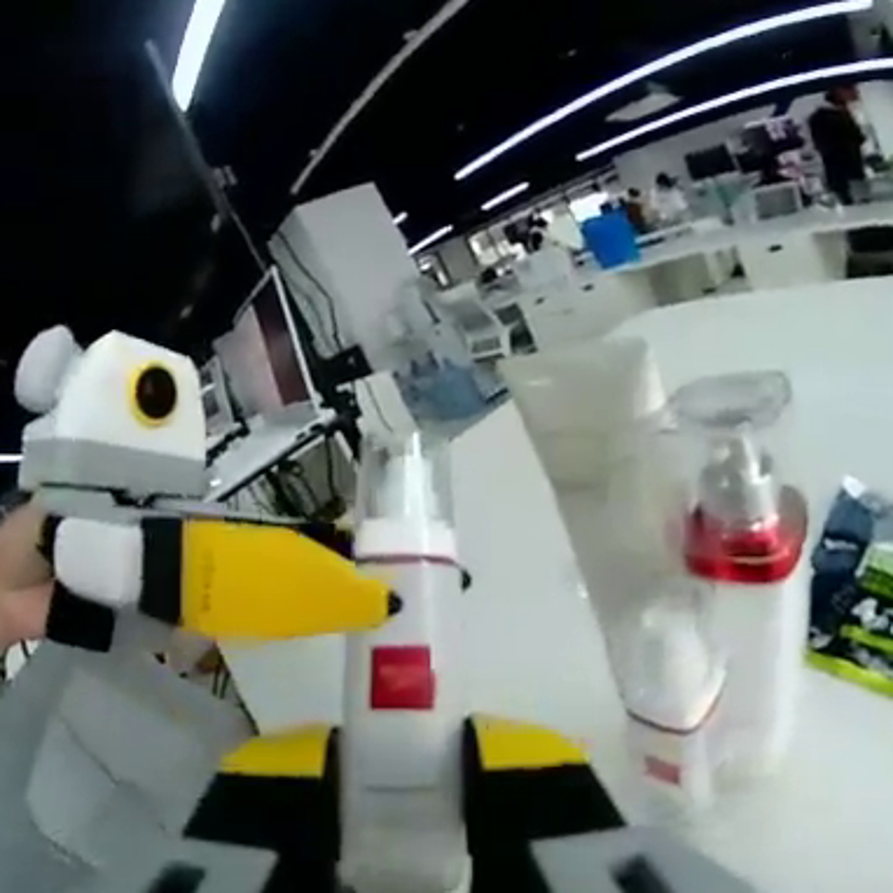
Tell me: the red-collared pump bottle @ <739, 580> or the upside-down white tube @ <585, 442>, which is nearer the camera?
The red-collared pump bottle
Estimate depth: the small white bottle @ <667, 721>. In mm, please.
121 mm
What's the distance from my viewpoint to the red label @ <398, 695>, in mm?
105 mm
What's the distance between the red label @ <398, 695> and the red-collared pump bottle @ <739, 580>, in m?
0.096 m
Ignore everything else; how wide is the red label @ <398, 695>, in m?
0.015 m
